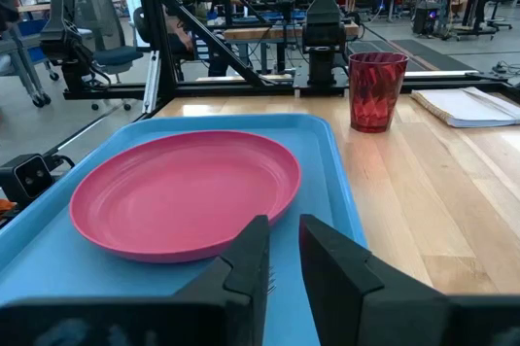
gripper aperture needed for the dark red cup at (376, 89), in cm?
Just about 7.6 cm.
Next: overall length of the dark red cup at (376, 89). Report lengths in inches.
Looks like 5.1 in.
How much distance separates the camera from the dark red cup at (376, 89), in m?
0.479 m.
